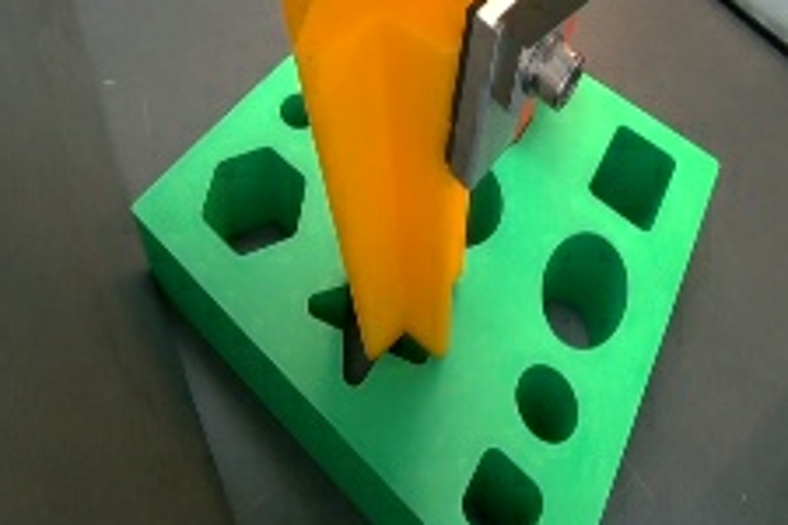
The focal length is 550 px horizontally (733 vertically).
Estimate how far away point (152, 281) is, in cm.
30.0
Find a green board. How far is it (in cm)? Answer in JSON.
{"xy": [492, 467], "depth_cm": 23.4}
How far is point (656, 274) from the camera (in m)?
0.265
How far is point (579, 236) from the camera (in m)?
0.279
